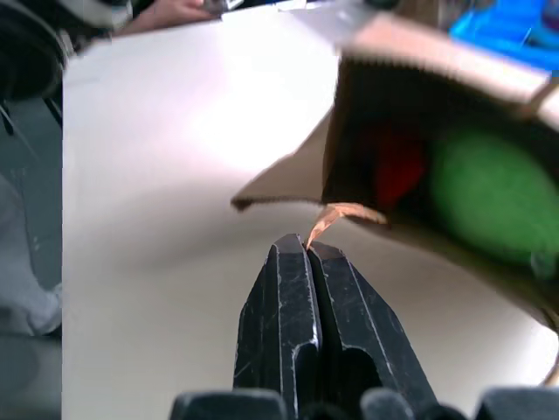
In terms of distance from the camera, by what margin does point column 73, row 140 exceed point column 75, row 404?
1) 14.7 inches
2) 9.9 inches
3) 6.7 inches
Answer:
3
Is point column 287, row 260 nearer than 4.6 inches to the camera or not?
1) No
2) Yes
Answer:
2
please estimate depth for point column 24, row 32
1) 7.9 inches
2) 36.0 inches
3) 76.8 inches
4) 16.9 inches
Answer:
1
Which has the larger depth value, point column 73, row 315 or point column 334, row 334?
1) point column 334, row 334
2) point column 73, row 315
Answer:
2
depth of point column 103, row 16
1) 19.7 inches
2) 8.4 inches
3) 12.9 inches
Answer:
2
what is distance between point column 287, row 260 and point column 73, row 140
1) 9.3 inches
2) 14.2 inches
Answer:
2
